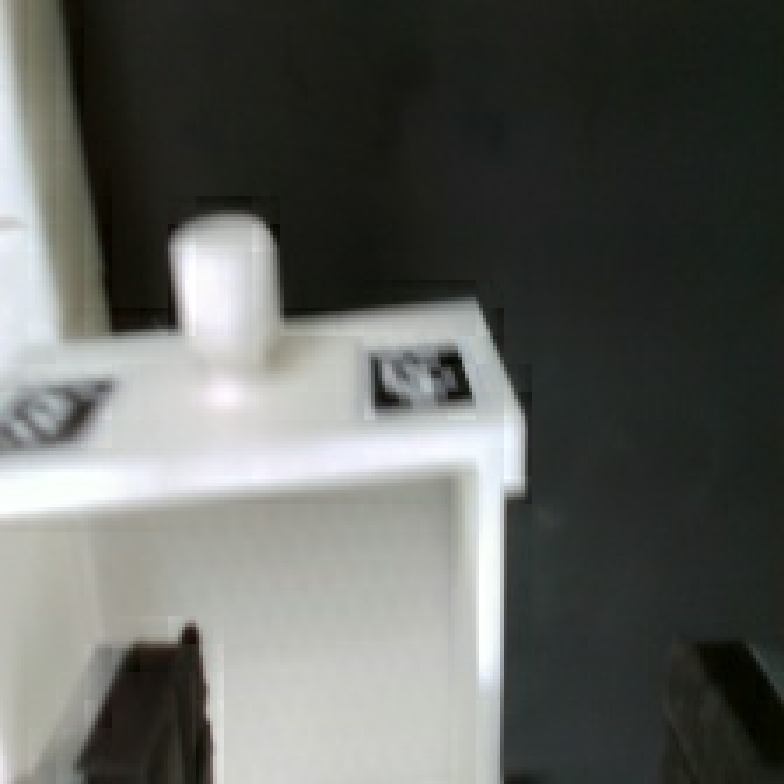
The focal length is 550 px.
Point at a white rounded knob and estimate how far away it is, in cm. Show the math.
Position in the image: (225, 264)
Edges: (177, 297), (278, 288)
Span in the image = √((278 - 177)² + (297 - 288)²) = 101 px
Real span ≈ 1.9 cm
Distance = focal length × real span / span in the image = 550 × 1.9 / 101 = 10.3 cm
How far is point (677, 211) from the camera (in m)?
0.189
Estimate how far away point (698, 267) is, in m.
0.194
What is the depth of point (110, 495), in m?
0.095
